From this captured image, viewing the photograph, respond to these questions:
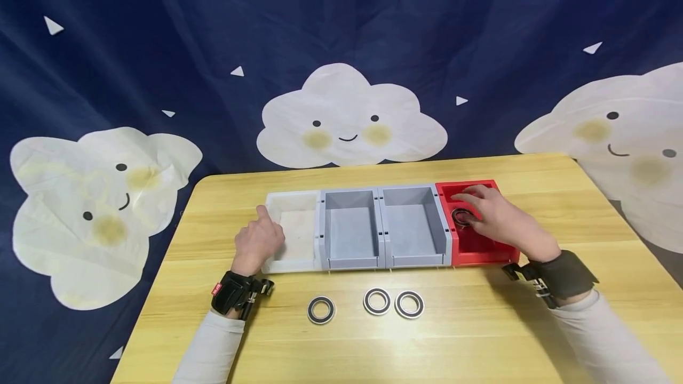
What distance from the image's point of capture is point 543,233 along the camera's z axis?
0.362 metres

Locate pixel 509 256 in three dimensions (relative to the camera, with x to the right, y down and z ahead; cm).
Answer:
(31.4, 13.5, 47.2)

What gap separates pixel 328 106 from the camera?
0.543 metres

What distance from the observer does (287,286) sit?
1.637 ft

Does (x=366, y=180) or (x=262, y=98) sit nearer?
(x=262, y=98)

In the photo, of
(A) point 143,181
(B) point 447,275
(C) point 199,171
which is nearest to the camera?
(B) point 447,275

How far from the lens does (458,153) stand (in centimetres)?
66.5

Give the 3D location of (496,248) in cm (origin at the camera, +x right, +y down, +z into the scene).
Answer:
(31.5, 12.9, 51.6)

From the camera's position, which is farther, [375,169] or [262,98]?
[375,169]

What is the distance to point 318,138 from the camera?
0.612 meters

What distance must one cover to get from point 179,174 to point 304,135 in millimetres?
345

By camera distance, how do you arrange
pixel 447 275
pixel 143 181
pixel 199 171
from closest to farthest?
pixel 447 275 < pixel 143 181 < pixel 199 171

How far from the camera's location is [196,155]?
686 mm

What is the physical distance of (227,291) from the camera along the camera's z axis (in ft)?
1.283

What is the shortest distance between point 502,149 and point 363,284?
521mm

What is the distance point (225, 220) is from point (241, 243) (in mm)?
177

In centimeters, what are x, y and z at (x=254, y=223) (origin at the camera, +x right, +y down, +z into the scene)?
(-17.2, 6.9, 48.4)

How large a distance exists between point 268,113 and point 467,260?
0.522m

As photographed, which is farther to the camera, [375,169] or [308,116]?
[375,169]

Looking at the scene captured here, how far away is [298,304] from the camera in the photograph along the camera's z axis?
0.477m

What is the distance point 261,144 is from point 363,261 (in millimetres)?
394

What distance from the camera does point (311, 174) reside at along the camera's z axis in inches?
25.70

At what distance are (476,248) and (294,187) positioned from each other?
44.3 cm
